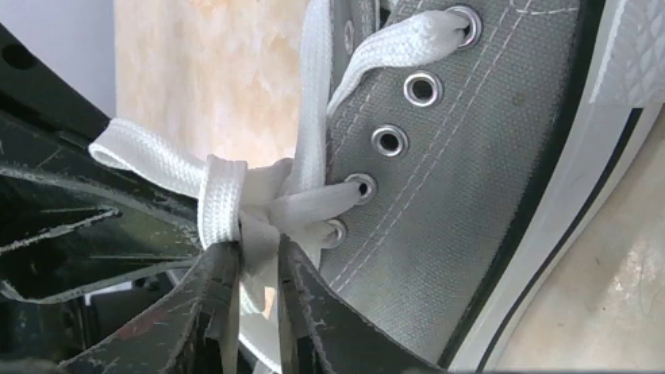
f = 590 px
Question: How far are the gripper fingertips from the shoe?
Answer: 0.080 m

